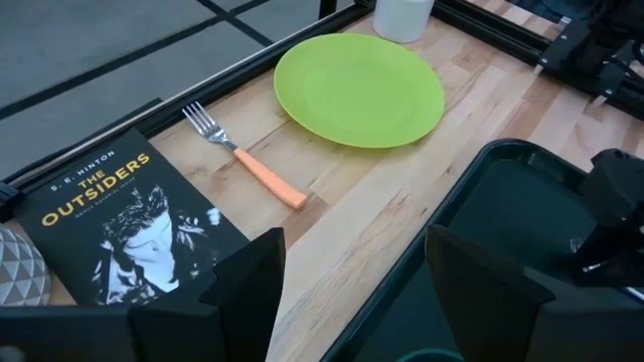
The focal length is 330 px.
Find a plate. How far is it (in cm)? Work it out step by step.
Position in the image: (358, 89)
Edges: (275, 90), (442, 90)
Apparent span = 442 - 275 = 167 px
Actual span: about 25.4 cm
Depth = focal length * actual span / apparent span = 330 * 25.4 / 167 = 50.2 cm
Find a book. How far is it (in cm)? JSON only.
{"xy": [128, 231], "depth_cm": 32.3}
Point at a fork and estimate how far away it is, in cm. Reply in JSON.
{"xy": [202, 121], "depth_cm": 43.3}
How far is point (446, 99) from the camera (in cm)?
52.0
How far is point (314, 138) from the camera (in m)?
0.440
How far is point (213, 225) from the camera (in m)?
0.324
